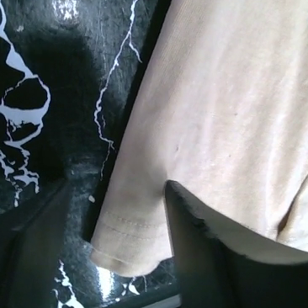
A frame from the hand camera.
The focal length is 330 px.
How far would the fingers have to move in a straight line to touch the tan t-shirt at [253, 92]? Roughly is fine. 8 centimeters.
